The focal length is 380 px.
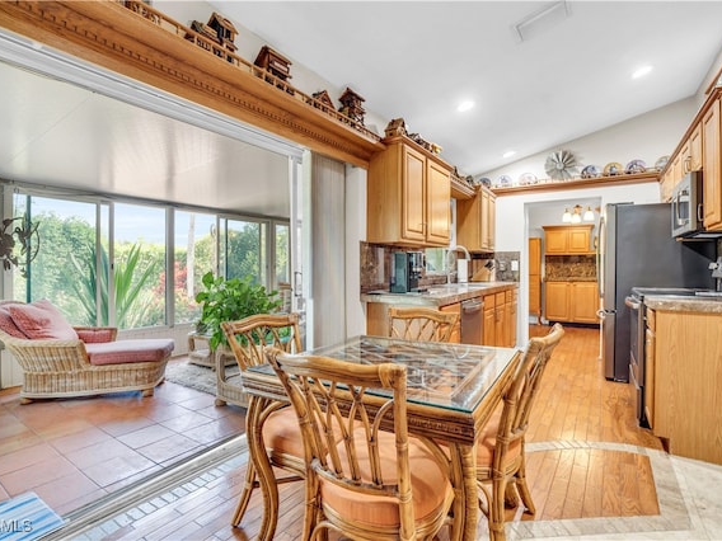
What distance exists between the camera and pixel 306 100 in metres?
2.35

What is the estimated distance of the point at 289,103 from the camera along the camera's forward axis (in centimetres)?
217

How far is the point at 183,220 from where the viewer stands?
17.7ft

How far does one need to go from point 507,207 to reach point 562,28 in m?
3.12

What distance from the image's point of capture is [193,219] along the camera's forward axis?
5.53 meters

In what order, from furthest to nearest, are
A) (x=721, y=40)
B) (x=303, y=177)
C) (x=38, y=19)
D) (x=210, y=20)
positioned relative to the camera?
(x=721, y=40) > (x=303, y=177) > (x=210, y=20) > (x=38, y=19)

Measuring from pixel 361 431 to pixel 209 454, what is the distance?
53.4 inches

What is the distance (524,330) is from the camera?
19.0 feet

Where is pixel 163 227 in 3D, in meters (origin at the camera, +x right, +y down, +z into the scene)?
(-2.75, -0.59, 5.16)

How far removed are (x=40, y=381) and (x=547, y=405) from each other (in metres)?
4.28

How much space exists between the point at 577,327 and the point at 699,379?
535cm

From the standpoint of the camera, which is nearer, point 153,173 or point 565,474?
point 565,474

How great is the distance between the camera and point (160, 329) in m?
5.06

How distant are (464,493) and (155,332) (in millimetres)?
4982

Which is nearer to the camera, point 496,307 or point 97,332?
point 97,332

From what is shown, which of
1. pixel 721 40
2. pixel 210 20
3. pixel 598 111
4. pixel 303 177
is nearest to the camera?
pixel 210 20

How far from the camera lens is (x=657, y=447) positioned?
2444mm

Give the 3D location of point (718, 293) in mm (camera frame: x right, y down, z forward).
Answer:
(2524, 167, 2739)

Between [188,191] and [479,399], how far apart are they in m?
4.52

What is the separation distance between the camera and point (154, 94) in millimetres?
1814

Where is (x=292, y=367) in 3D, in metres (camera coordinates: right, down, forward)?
(-0.19, 0.27, 1.03)

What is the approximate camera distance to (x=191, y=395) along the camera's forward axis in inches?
136

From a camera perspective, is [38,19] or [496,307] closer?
[38,19]
